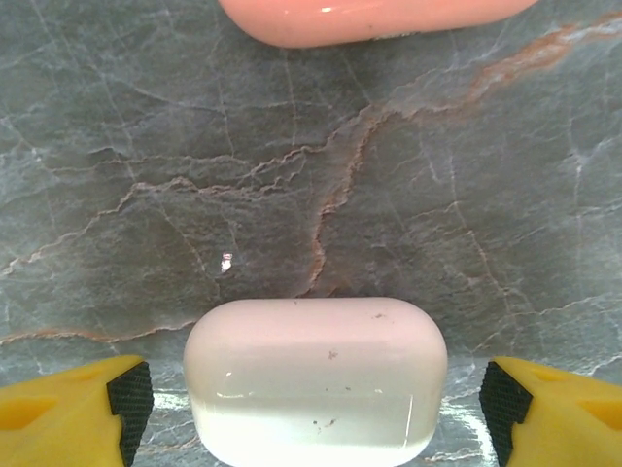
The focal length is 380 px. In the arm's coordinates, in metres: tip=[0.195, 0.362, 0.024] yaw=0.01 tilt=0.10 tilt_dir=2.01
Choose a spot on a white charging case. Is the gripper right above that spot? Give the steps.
White charging case: at (316, 375)
Where the gripper would land: (316, 373)
Error right in the image ≈ 0.000 m
Error up in the image ≈ 0.010 m
Image right, in the arm's axes = (cos(yaw), sin(yaw)) = (cos(0.01), sin(0.01)) = (1.000, 0.010)
Image up, in the arm's axes = (-sin(yaw), cos(yaw)) = (-0.010, 1.000)
Move = error right × image right + error up × image up = 0.000 × (1.000, 0.010) + 0.010 × (-0.010, 1.000) = (0.000, 0.010) m
Goal = tip + move = (0.195, 0.362) + (0.000, 0.010) = (0.195, 0.372) m
Length of the move = √(0.000² + 0.010²) = 0.010 m
Lined up (within 0.02 m)? 0.010 < 0.02, so yes
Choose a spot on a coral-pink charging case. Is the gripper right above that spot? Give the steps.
Coral-pink charging case: at (375, 17)
Where the gripper would land: (316, 373)
Error right in the image ≈ 0.010 m
Error up in the image ≈ 0.076 m
Image right, in the arm's axes = (cos(yaw), sin(yaw)) = (cos(0.01), sin(0.01)) = (1.000, 0.010)
Image up, in the arm's axes = (-sin(yaw), cos(yaw)) = (-0.010, 1.000)
Move = error right × image right + error up × image up = 0.010 × (1.000, 0.010) + 0.076 × (-0.010, 1.000) = (0.009, 0.076) m
Goal = tip + move = (0.195, 0.362) + (0.009, 0.076) = (0.204, 0.438) m
Length of the move = √(0.009² + 0.076²) = 0.077 m
Lined up (within 0.02 m)? 0.077 ≥ 0.02, so no
